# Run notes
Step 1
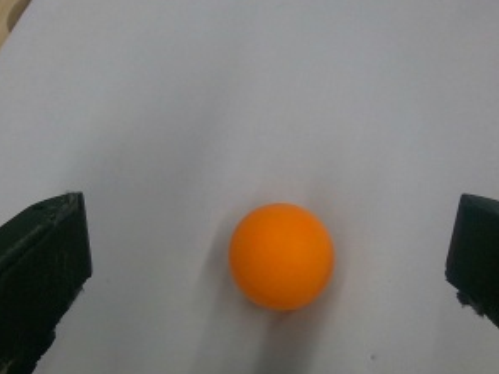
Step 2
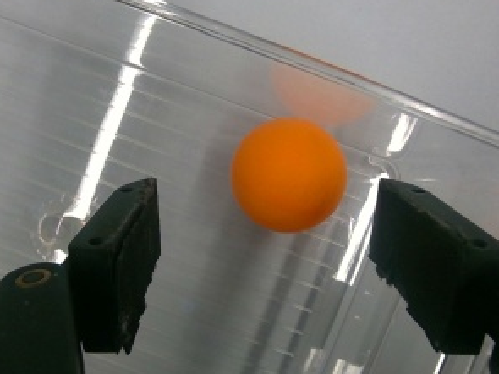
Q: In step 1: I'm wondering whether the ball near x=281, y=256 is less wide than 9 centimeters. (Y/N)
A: Y
